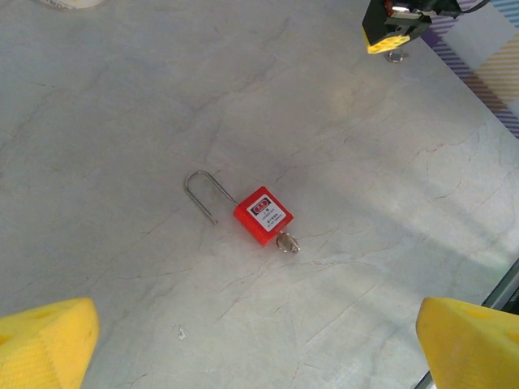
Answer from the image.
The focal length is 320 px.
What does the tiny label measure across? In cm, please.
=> 2.9 cm
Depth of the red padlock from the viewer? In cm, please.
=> 30.0 cm
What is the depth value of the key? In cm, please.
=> 31.6 cm
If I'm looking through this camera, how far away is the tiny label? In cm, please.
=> 30.8 cm
